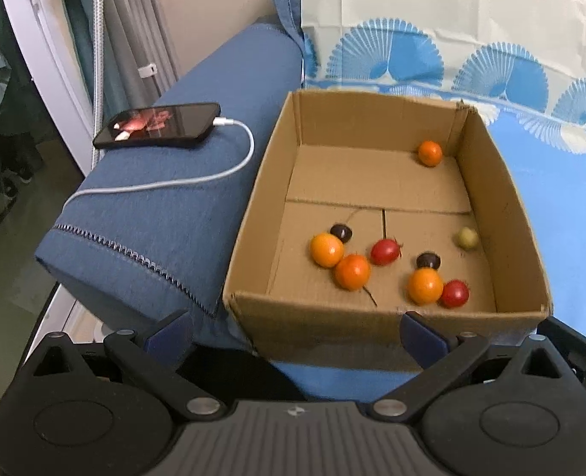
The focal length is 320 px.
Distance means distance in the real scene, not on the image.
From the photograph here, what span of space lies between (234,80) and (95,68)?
395mm

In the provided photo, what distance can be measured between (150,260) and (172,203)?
2.45 inches

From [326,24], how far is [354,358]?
656 mm

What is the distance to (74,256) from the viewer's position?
0.773ft

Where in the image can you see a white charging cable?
[205, 178]

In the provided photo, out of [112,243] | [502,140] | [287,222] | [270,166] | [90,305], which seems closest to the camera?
[112,243]

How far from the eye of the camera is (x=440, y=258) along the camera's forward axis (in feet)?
1.175

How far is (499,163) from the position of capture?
31.8 centimetres

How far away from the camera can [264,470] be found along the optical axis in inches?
1.69

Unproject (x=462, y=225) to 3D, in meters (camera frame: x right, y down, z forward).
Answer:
(0.227, -0.017, 0.383)

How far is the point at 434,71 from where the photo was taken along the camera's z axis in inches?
23.50

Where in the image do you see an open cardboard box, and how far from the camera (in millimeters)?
(508,190), 296 millimeters

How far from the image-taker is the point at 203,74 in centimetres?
45.6

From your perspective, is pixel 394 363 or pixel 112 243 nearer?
pixel 112 243

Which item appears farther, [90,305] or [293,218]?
[293,218]

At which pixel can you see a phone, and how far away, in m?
(157,124), 0.334 m

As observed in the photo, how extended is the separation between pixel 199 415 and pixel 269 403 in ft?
0.050

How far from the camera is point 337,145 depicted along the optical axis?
50.0 cm

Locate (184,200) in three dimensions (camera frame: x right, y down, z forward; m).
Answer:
(-0.105, -0.036, 0.294)

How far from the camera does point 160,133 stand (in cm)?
32.2
